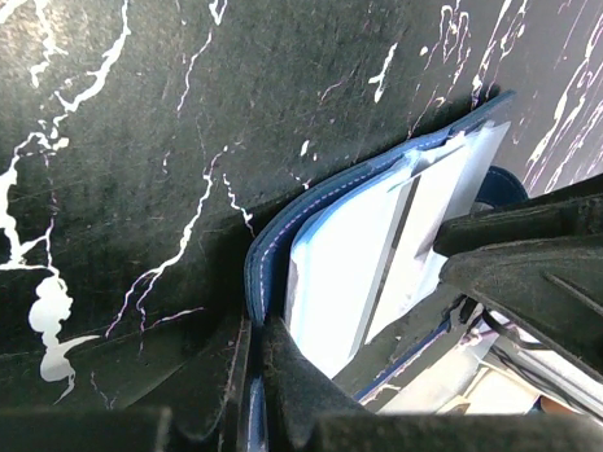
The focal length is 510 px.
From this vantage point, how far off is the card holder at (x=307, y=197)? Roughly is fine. Roughly 14 cm from the viewpoint.
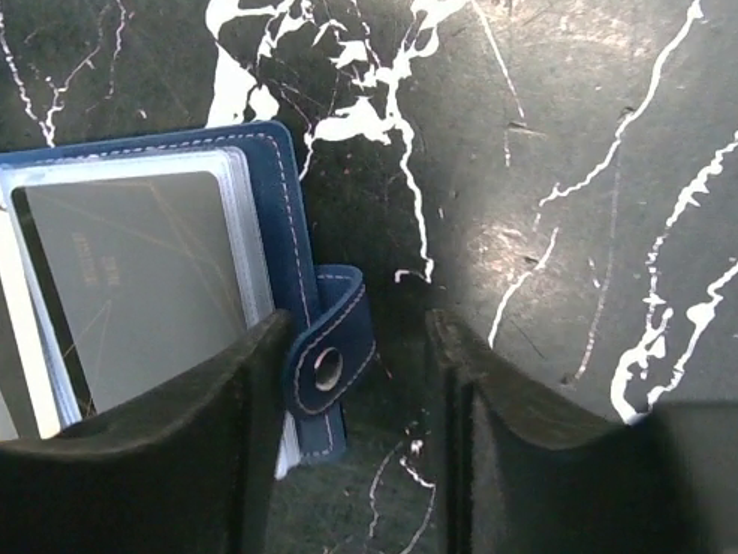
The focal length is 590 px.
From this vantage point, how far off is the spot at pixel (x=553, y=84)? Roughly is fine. Roughly 14 cm from the viewpoint.
